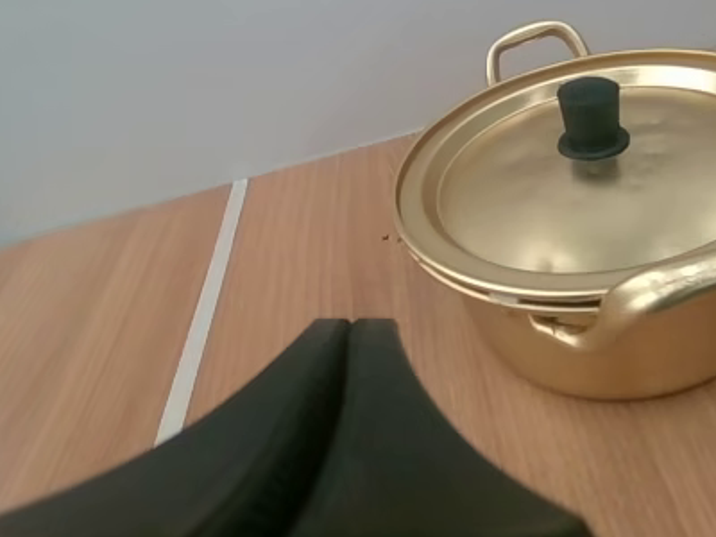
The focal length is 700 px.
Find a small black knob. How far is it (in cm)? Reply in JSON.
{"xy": [596, 135], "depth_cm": 26.2}
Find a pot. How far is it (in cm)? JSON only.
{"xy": [616, 206], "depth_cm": 24.0}
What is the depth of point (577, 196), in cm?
25.0
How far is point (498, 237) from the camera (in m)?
0.25
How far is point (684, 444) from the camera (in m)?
0.24
